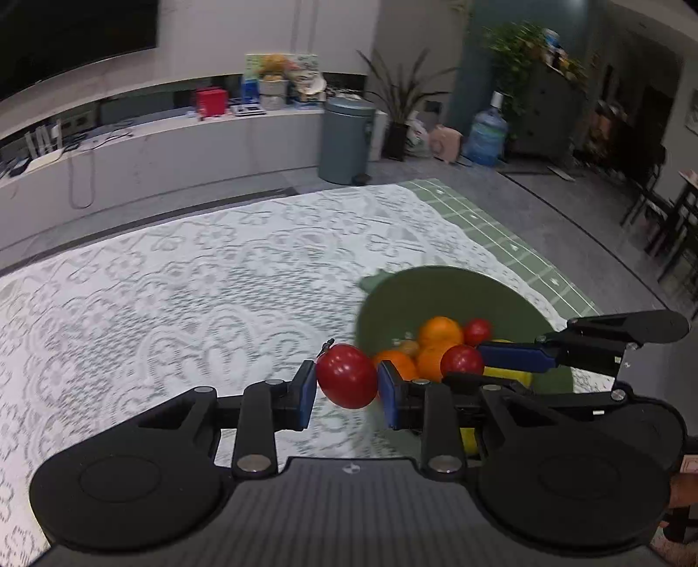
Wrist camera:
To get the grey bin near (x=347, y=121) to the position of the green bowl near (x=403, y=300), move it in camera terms 6 cm to the right, 76 cm down and 100 cm back.
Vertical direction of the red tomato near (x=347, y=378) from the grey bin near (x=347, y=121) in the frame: down
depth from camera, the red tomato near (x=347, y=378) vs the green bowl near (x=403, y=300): closer
